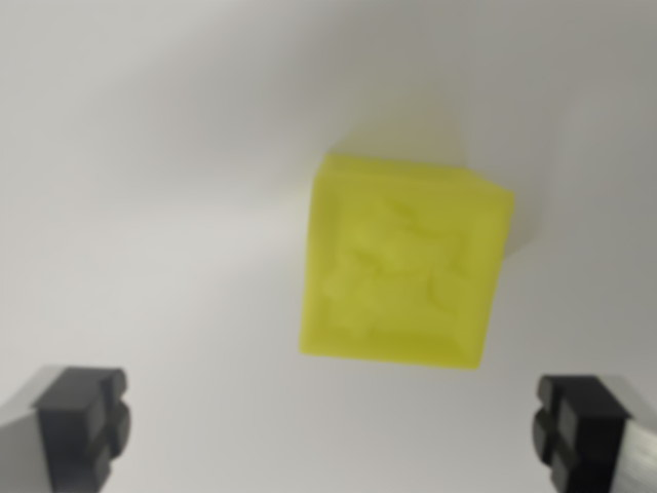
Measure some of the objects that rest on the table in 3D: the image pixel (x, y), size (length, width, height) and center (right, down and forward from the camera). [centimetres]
yellow cube: [403, 259]; [6.0, 5.9, 5.2]; [2.4, 0.1, 18.2] cm

